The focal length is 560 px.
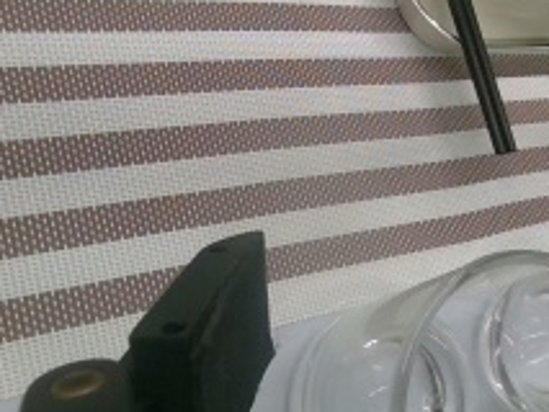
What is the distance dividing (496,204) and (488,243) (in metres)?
0.018

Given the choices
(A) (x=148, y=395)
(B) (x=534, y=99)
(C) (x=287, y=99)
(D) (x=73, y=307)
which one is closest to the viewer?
(A) (x=148, y=395)

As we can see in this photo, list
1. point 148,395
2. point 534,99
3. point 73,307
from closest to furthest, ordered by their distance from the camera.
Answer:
point 148,395, point 73,307, point 534,99

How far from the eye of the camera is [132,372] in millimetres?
72

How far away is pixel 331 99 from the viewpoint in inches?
8.36

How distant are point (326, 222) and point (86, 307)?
0.264 ft

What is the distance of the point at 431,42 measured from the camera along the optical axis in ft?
0.743

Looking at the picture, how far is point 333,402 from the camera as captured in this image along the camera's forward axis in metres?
0.182

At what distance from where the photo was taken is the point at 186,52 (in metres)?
0.201

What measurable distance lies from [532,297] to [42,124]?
18.3 cm

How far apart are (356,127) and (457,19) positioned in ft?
0.193

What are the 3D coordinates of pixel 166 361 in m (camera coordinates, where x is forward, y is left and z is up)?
(0.071, 0.013, -0.019)

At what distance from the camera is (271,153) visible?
20.0cm

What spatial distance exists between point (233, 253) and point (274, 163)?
0.109m

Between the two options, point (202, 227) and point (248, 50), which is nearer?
point (202, 227)

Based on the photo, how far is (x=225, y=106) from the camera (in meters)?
0.200

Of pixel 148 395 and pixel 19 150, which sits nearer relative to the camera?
pixel 148 395

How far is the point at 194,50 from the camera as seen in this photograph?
202 millimetres

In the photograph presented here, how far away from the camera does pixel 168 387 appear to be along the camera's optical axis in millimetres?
71

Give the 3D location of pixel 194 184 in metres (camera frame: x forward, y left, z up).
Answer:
(0.189, 0.025, 0.007)

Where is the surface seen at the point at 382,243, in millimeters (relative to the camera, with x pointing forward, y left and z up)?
(203, -40, -14)

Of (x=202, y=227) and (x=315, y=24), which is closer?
(x=202, y=227)

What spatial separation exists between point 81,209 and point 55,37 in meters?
0.056
